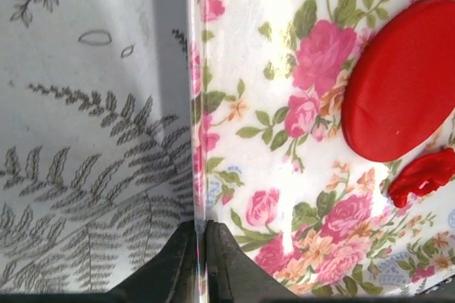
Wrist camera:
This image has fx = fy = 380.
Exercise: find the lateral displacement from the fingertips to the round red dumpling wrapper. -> Right: 7.9 centimeters.
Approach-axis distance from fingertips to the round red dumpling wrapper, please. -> ~4.4 centimeters.
